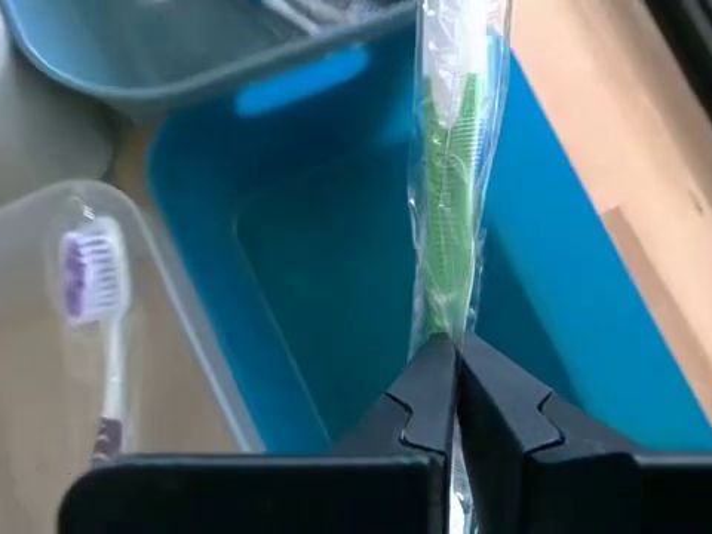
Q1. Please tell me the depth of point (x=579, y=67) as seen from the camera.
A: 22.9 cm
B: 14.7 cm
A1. A

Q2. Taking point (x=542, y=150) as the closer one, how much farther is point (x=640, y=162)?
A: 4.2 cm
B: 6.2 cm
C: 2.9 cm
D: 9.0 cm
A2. B

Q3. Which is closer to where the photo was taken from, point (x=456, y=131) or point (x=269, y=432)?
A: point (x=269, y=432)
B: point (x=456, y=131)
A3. B

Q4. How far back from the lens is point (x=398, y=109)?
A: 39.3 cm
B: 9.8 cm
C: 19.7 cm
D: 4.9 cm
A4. C

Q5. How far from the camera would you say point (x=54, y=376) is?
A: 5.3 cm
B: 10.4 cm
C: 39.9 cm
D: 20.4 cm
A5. D

